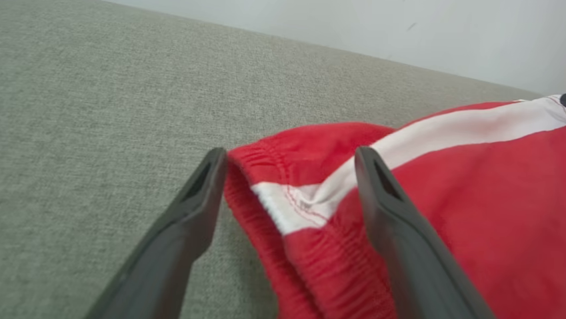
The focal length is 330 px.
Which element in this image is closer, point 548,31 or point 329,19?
point 329,19

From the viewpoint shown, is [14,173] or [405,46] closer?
[14,173]

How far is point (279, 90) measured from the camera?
0.205 metres

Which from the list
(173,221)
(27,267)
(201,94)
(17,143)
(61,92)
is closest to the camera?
(173,221)

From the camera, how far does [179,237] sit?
75 mm

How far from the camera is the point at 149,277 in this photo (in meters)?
0.067

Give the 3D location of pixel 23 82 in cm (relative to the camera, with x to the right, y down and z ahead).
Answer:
(-12.3, -3.6, 14.9)

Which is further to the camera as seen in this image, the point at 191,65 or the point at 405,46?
the point at 405,46

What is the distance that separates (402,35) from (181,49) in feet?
1.212

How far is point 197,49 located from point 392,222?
188mm

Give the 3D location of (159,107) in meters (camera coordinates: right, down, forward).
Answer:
(-0.062, -0.026, 0.162)

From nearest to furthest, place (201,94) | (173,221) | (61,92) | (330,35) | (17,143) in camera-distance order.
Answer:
1. (173,221)
2. (17,143)
3. (61,92)
4. (201,94)
5. (330,35)

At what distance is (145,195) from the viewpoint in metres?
0.126

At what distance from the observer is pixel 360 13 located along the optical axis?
1.426 feet

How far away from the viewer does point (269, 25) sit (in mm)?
430

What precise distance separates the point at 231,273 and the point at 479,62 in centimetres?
55.8

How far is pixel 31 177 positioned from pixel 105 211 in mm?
31

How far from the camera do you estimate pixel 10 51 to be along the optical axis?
164 millimetres

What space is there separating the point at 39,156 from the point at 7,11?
143 millimetres

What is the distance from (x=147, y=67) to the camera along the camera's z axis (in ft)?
0.608

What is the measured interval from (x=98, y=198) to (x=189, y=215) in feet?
0.196

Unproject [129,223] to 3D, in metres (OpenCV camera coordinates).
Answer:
(-0.054, 0.022, 0.117)

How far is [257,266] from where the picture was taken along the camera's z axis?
0.121m
